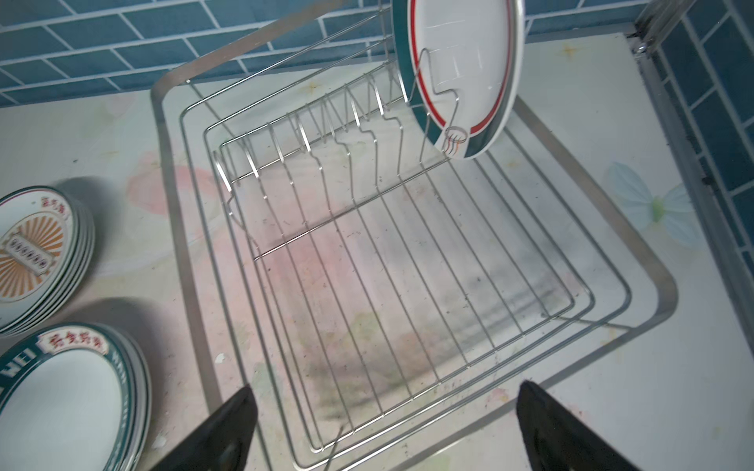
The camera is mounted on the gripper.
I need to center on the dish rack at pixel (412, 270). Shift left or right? right
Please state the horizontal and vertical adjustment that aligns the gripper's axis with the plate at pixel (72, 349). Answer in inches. 13.6 inches left and 5.5 inches down
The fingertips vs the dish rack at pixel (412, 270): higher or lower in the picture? lower
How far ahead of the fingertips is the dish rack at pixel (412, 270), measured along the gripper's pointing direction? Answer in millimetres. 202 millimetres
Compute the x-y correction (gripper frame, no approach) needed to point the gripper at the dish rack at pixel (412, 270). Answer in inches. 1.5 inches right and 3.0 inches down
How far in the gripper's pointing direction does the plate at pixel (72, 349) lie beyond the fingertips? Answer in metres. 0.159 metres
